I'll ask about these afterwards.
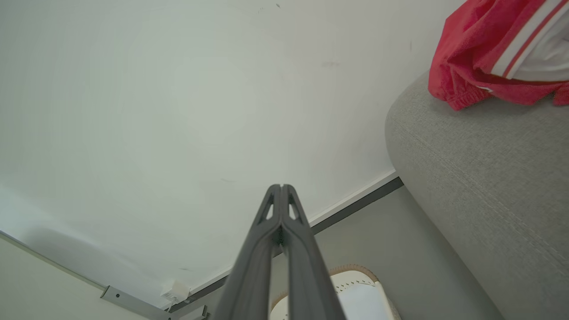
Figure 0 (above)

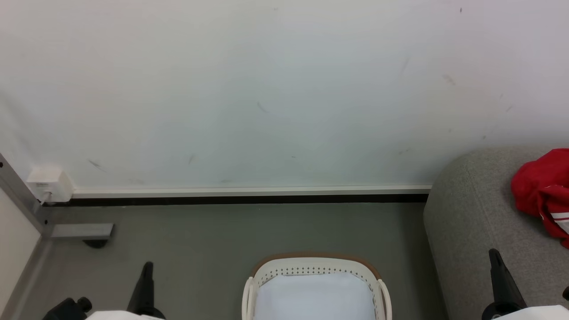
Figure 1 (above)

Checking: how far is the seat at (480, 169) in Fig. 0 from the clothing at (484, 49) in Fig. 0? roughly 116 millimetres
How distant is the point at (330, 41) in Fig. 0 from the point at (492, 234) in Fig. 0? roughly 451 millimetres
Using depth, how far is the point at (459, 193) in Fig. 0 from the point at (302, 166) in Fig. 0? roughly 426 millimetres
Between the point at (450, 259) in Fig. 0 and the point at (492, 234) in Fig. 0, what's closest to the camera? the point at (492, 234) in Fig. 0
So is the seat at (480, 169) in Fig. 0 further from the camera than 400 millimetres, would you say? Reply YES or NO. NO
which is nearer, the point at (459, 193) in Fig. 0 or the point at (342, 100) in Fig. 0 the point at (459, 193) in Fig. 0
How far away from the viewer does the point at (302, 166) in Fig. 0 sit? roughly 635 millimetres
